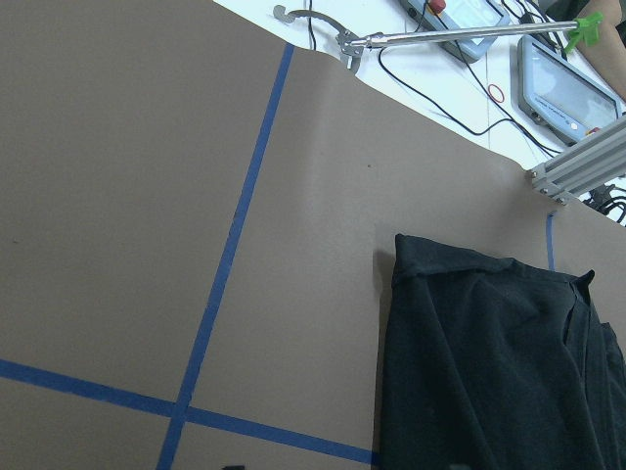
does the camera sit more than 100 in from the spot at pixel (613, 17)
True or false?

False.

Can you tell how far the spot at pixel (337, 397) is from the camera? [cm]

Its depth is about 37.6 cm.

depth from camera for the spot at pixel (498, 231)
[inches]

It's about 21.7 in away.

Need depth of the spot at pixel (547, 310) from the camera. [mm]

It's 522 mm away.

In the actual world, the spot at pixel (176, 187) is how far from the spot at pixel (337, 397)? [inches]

About 8.7 in.

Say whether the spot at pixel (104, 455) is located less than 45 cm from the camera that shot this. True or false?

True.

